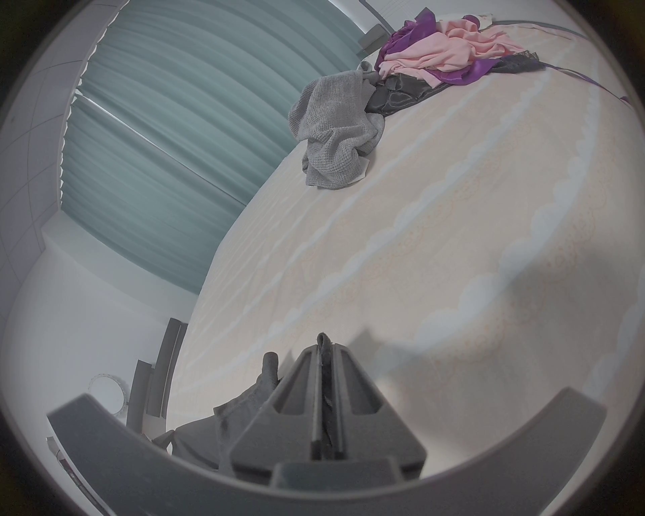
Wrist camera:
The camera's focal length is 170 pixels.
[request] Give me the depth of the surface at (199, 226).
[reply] 1.53m from the camera.
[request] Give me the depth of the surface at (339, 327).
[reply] 0.12m from the camera.
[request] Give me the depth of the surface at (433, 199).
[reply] 0.11m from the camera.
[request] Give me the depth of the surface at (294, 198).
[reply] 0.36m from the camera.
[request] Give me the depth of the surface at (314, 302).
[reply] 0.15m from the camera.
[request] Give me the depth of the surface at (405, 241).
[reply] 0.12m from the camera.
